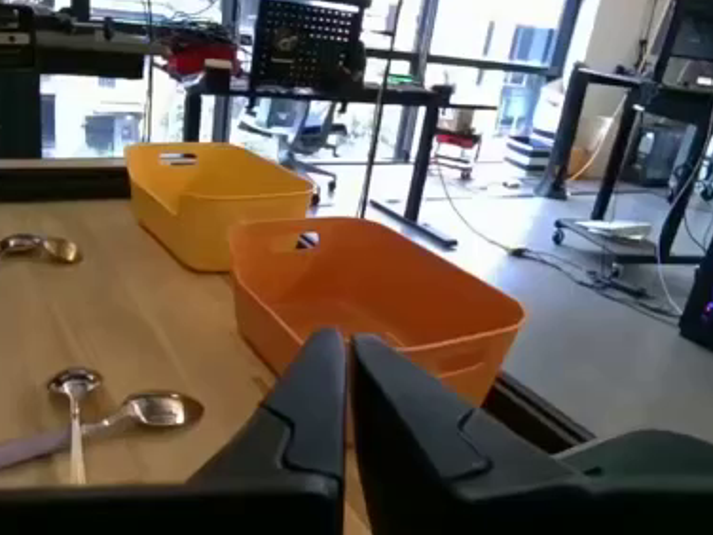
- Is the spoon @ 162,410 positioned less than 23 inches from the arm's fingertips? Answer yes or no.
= yes
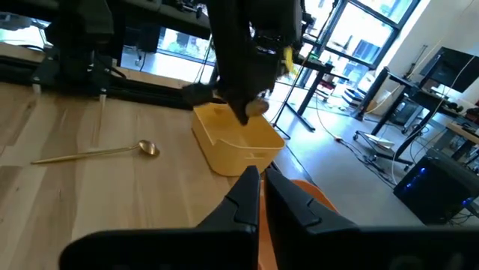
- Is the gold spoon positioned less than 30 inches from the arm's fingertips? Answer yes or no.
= yes
